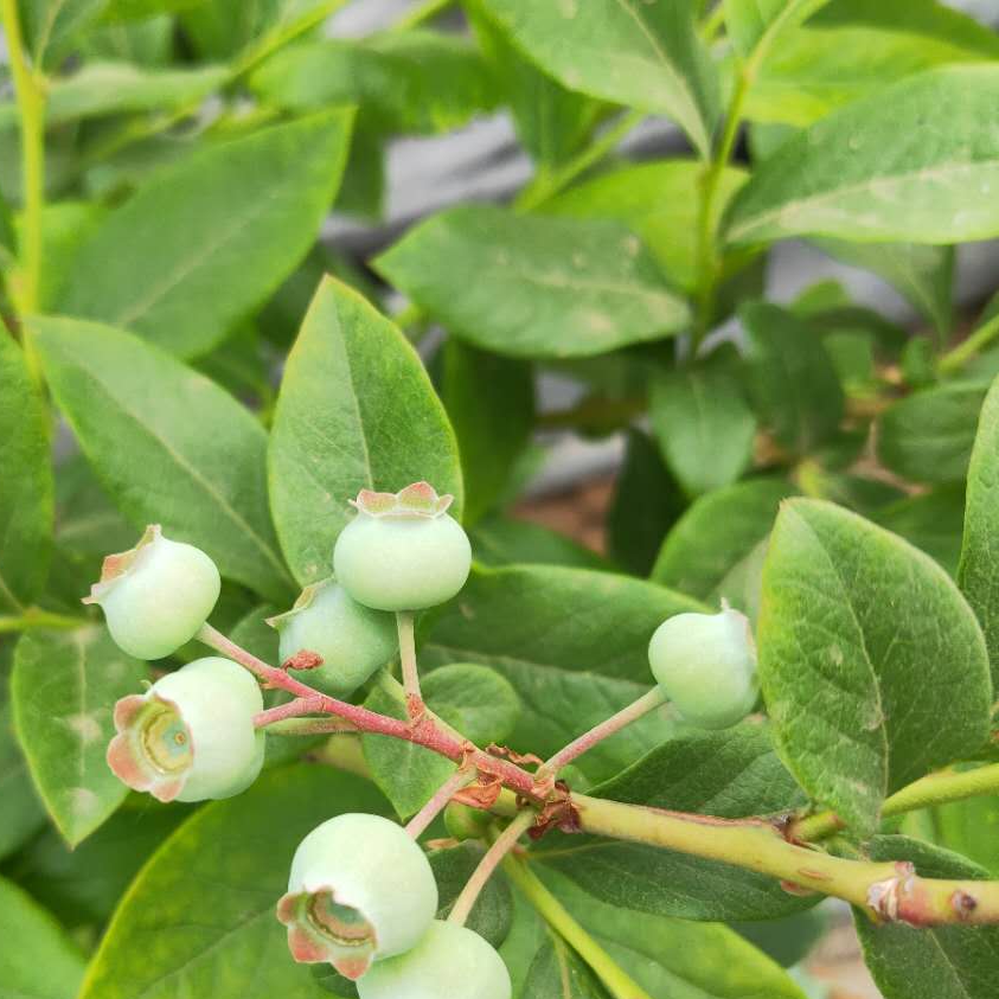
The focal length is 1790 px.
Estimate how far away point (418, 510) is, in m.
0.152
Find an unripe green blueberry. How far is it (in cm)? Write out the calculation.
Location: (357, 894)
Edges: (301, 962), (407, 832)
Size in the image = √((407 − 301)² + (962 − 832)²) = 168 px
Real size ≈ 1.3 cm
Distance from the camera = focal length × real size / size in the image = 1790 × 1.3 / 168 = 13.9 cm
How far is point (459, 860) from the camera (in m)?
0.161
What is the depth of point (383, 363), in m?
0.169
